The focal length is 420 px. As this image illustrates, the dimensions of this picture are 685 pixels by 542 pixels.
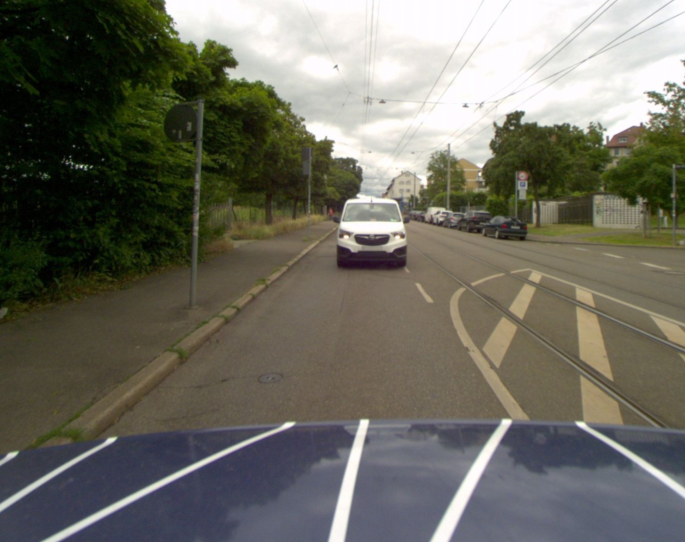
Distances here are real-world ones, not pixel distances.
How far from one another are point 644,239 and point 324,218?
29982 millimetres

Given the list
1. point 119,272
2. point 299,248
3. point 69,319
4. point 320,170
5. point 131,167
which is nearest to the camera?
point 69,319

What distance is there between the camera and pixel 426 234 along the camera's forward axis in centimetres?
2519

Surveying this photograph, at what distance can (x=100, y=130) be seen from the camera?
5.24m

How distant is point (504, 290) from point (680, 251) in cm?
1443

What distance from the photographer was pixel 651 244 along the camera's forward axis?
19404 millimetres

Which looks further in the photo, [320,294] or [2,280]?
[320,294]

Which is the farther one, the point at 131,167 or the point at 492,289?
the point at 492,289

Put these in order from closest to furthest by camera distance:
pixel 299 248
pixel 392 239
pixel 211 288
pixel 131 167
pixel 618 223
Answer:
pixel 131 167, pixel 211 288, pixel 392 239, pixel 299 248, pixel 618 223

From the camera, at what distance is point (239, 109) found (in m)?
9.60

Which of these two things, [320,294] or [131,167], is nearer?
[131,167]

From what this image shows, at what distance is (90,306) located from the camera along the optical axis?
6653 mm

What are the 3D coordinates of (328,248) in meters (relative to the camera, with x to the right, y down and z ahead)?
(-0.55, -1.00, 17.33)

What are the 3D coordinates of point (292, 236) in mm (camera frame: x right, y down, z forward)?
(-2516, -1823, 21513)

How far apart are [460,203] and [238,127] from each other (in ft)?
158

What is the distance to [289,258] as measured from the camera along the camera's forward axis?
13.3 metres

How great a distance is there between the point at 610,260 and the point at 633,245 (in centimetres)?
718

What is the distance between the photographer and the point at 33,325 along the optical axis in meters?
5.68

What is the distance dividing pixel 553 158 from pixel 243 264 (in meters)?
27.3

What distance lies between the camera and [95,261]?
6826 mm

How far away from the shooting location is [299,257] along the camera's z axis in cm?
1347

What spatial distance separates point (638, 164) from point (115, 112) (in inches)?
929

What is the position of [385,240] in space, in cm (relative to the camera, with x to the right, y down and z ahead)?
(111, -82, 1072)
